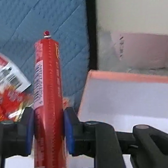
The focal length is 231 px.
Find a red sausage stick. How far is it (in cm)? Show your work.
Pixel: (48, 89)
Endpoints: (33, 103), (62, 102)
Span in pixels = sqrt((62 - 33)**2 + (103 - 102)**2) = 29 px
Real span ~ 1.8 cm
Distance = focal length * real span / span in pixels = 231 * 1.8 / 29 = 14.3 cm
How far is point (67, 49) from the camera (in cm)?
42.5
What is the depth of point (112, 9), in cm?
39.5
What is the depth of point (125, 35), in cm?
101.0
